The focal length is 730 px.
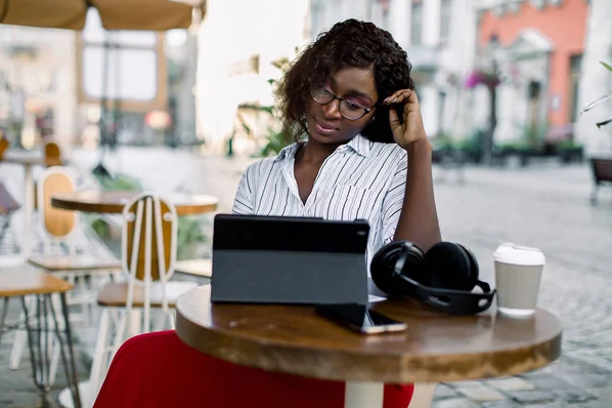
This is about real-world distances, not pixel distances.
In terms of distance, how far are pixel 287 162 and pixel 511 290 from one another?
31.8 inches

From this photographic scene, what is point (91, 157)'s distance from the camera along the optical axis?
1001 inches

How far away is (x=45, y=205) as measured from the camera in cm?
418

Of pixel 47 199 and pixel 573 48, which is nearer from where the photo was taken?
pixel 47 199

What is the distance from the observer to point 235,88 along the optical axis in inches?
215

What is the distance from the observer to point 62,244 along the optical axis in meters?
7.62

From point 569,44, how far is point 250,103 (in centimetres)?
1994

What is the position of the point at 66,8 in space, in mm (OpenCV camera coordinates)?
(-1701, -1382, 5191)

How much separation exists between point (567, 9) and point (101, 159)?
56.3ft

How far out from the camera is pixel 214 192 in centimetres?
1009

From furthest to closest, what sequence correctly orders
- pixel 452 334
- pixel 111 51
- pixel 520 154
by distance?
pixel 520 154, pixel 111 51, pixel 452 334

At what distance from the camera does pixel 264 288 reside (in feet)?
4.27

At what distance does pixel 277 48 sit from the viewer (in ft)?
17.1

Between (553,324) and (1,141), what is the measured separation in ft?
19.5

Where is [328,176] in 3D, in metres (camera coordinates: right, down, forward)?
(0.06, -0.07, 1.85)

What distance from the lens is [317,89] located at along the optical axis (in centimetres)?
178

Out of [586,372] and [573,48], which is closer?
[586,372]

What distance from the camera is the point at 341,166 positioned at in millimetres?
1862

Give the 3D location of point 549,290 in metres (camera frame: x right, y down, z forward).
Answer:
(1.78, 0.63, 5.37)

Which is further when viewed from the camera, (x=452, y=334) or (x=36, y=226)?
(x=36, y=226)

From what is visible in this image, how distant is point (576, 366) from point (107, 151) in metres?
28.2

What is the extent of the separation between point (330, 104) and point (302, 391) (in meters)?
0.70

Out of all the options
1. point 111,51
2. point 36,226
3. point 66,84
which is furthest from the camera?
point 66,84
